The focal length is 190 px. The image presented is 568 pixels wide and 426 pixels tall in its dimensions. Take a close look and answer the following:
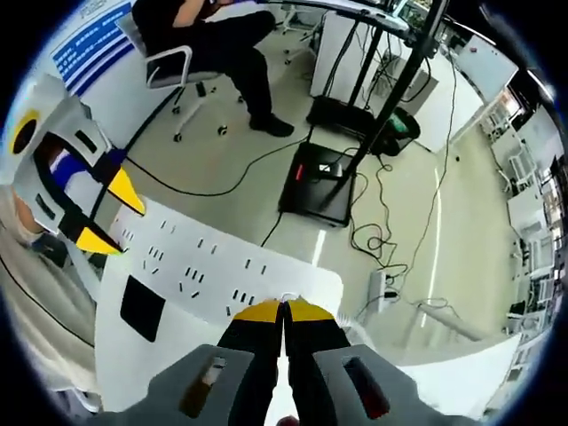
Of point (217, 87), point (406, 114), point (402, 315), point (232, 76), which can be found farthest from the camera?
point (217, 87)

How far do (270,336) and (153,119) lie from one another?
174.8 centimetres

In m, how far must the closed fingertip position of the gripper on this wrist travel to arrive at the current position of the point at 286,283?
0.012

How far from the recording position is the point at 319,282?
13.4cm

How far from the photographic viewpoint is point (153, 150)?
3.394ft

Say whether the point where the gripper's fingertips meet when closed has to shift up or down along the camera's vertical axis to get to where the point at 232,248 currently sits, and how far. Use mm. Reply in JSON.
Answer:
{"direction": "up", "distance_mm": 30}

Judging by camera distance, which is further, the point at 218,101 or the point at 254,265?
the point at 218,101

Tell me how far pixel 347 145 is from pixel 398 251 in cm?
72.9

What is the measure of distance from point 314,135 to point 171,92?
1361mm

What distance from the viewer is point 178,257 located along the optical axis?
13.0 cm

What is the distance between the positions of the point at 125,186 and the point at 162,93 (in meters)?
1.708

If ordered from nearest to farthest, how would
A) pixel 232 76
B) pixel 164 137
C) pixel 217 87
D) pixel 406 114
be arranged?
1. pixel 232 76
2. pixel 406 114
3. pixel 164 137
4. pixel 217 87

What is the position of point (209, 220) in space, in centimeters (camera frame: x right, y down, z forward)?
(-38.4, 2.3, 91.5)

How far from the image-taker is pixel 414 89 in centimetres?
80.9

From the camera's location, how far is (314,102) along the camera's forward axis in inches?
48.49

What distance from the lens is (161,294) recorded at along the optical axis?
118 mm

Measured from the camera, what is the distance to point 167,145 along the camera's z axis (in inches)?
41.20

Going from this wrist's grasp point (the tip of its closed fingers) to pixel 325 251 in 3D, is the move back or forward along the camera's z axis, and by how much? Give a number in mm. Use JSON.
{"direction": "forward", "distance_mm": 764}

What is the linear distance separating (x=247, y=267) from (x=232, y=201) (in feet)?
2.827

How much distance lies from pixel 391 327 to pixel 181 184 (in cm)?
144.2

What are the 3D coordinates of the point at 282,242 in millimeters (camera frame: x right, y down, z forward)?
(-3, 128, 896)

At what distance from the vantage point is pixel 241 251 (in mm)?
139

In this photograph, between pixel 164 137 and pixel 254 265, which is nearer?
pixel 254 265

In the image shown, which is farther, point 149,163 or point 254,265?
point 149,163

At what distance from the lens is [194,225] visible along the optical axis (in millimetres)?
143

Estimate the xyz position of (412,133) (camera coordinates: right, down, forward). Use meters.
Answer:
(0.826, -0.530, 0.904)

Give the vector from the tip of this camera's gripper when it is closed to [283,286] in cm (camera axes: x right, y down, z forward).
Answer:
(-1.1, -0.4, 0.3)
